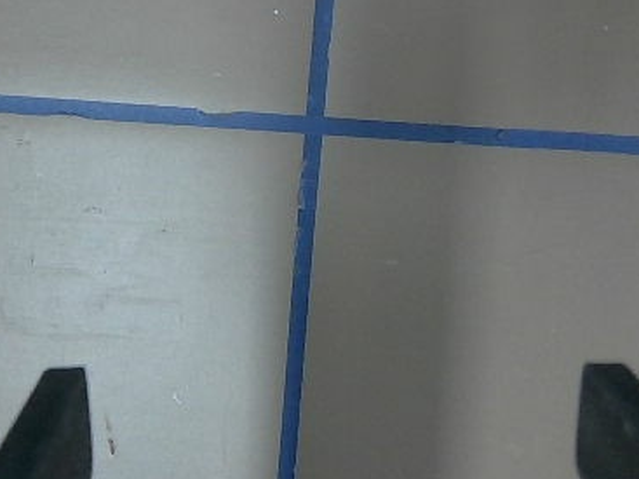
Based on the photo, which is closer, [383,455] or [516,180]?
[516,180]

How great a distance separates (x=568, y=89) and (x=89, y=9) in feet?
0.862

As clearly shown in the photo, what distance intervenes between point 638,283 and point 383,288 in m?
0.142

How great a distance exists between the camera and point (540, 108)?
0.448m

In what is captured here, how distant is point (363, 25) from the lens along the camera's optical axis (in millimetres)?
435

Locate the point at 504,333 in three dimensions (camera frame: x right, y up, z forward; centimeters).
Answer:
(10.5, -5.3, 47.6)

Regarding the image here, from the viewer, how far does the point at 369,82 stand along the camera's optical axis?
0.442 metres

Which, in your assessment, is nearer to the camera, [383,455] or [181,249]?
[181,249]

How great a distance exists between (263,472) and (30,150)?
0.230m

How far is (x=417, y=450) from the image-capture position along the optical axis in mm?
489

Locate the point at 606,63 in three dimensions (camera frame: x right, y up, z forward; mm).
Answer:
(155, 95, 444)

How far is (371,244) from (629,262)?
0.144 metres

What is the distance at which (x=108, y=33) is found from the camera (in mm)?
430

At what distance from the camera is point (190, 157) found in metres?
0.446

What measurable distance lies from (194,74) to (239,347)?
0.157 m

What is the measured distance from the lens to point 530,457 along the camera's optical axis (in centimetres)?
49.2

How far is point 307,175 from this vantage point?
45.1 centimetres

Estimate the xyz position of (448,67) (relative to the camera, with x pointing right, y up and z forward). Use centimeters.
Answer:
(7.0, 9.4, 44.1)

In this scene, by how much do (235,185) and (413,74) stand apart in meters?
0.115

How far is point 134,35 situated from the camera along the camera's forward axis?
431 millimetres
